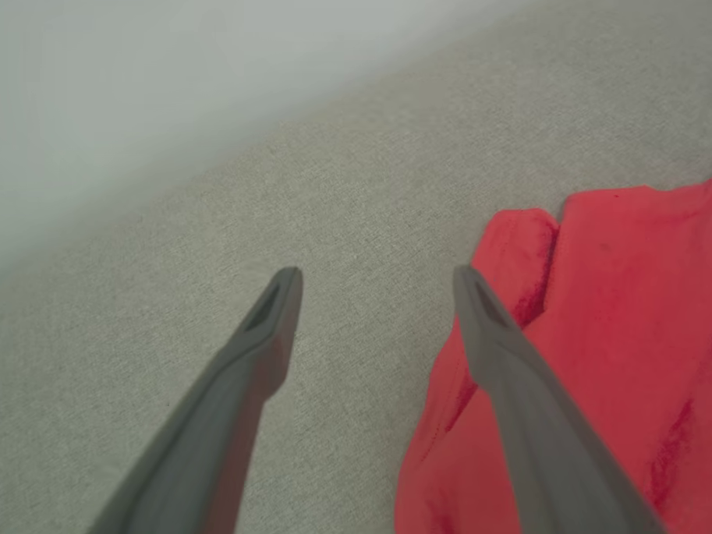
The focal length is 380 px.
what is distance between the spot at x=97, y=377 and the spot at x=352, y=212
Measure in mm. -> 220 mm
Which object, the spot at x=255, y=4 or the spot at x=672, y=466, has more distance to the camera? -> The spot at x=255, y=4
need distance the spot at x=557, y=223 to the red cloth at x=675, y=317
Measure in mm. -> 90 mm
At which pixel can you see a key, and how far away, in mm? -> I can't see the key here.
